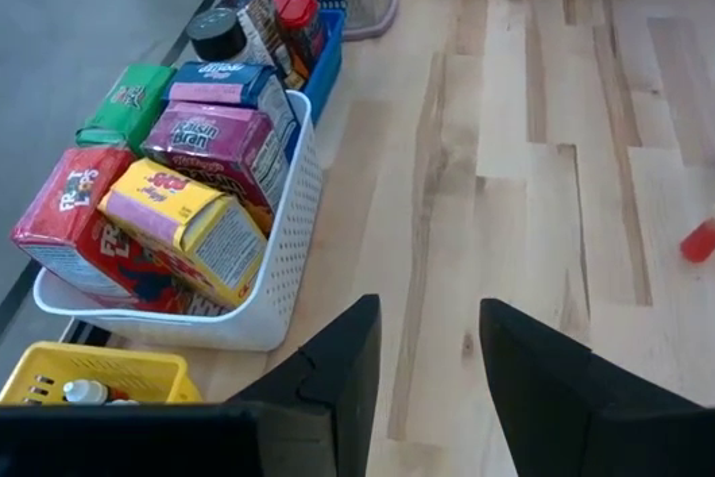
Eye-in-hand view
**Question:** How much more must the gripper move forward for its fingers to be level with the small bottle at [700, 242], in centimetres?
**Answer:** About 19.4 centimetres along the axis.

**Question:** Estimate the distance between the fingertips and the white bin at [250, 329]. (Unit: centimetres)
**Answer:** Around 19.2 centimetres to the white bin at [250, 329].

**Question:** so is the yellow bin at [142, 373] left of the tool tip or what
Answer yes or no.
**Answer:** yes

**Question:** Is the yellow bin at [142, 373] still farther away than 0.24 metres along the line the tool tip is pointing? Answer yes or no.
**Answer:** no

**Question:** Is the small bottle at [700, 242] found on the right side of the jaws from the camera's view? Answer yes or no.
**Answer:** yes

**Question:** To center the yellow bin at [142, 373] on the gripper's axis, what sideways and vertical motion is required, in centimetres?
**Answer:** The alignment correction needed for the yellow bin at [142, 373] in the gripper's own frame is 17.1 centimetres to the left and 12.2 centimetres down.

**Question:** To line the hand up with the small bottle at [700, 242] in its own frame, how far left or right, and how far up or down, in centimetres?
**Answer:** The gripper should go 21.1 centimetres to the right and 5.3 centimetres down.

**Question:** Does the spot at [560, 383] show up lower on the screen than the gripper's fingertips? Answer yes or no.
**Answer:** Yes.

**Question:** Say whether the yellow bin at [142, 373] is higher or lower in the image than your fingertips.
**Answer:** In the image, the yellow bin at [142, 373] appears lower than the fingertips.

